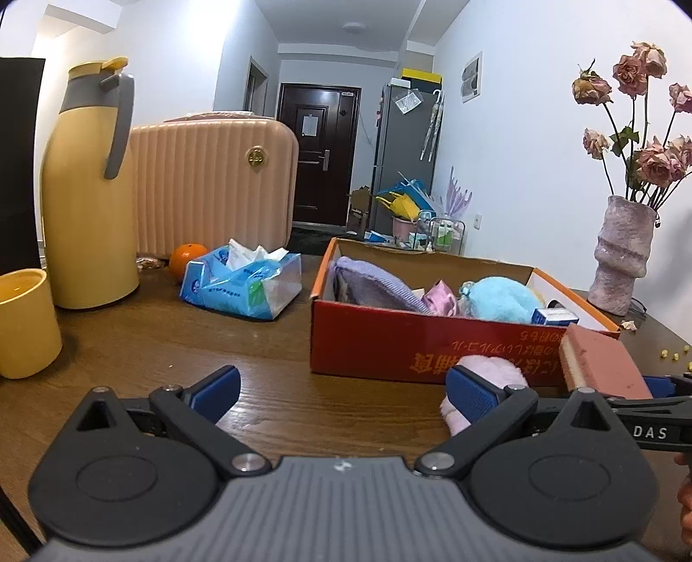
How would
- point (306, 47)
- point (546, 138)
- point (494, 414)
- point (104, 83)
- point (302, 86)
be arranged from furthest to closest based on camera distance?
point (302, 86)
point (306, 47)
point (546, 138)
point (104, 83)
point (494, 414)

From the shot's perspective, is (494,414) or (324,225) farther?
(324,225)

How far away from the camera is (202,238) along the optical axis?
1.490 feet

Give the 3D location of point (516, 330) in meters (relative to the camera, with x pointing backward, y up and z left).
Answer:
(-0.244, -0.035, -0.144)

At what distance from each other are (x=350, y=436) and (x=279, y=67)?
4.858 m

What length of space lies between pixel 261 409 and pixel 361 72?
15.539 ft

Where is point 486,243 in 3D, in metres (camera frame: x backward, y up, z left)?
(-1.631, 0.250, -0.771)

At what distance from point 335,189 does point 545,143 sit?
365.0cm

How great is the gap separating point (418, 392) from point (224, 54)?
2.934 meters

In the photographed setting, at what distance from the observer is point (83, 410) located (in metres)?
0.067

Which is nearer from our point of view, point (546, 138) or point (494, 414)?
point (494, 414)

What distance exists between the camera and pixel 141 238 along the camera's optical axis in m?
0.448

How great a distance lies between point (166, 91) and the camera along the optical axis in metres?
2.058

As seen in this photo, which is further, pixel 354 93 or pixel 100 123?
pixel 354 93

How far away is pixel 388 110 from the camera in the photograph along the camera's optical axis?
2593 mm

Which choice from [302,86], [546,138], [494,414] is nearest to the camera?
[494,414]

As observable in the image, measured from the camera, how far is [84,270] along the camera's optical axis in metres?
0.285

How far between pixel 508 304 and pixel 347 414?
0.586 ft

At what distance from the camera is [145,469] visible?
0.159 ft

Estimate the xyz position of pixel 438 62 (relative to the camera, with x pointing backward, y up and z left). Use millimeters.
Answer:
(-2653, 2359, -970)

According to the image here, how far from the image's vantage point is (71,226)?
26.0cm

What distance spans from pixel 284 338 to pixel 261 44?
3909 mm

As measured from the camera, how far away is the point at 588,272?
817 millimetres
